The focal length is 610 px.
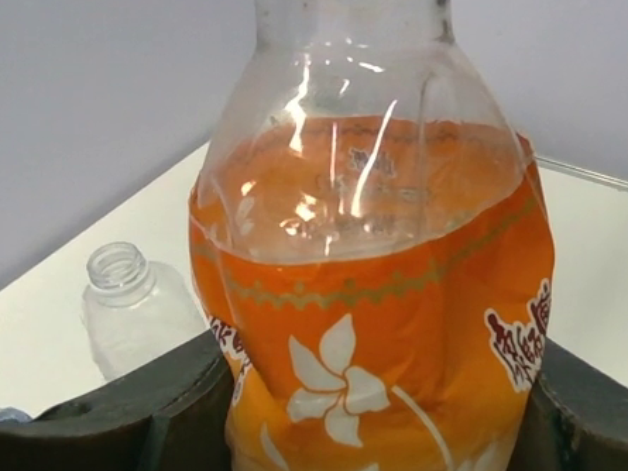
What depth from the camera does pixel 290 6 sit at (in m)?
0.069

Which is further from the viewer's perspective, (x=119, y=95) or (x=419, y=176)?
(x=119, y=95)

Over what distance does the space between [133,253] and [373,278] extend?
419 mm

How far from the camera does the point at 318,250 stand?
2.64 inches

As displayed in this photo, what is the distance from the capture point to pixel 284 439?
2.89 inches

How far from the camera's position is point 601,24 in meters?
0.740

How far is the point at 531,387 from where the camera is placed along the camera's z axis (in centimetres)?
8.3

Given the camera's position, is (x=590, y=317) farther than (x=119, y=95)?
No

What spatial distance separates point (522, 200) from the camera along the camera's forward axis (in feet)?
0.248

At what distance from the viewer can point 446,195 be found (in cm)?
6.9

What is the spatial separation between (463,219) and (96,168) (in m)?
0.828

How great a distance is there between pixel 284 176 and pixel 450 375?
29mm

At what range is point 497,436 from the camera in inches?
2.88

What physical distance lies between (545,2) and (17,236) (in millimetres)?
725

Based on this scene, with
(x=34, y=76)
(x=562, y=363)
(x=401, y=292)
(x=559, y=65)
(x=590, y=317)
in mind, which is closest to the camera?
(x=401, y=292)

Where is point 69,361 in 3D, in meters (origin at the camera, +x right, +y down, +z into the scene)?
(-0.251, 0.132, 0.683)

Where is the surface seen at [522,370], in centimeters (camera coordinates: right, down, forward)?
(2.6, 1.7, 7.3)

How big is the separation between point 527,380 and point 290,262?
3.9cm

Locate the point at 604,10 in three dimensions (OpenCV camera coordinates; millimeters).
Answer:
(370, -288, 728)

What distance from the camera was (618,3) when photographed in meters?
0.712

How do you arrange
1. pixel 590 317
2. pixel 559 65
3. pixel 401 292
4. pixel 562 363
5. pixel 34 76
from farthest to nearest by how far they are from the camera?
1. pixel 559 65
2. pixel 34 76
3. pixel 590 317
4. pixel 562 363
5. pixel 401 292

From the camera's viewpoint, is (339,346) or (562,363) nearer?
(339,346)

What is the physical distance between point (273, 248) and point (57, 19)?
753mm
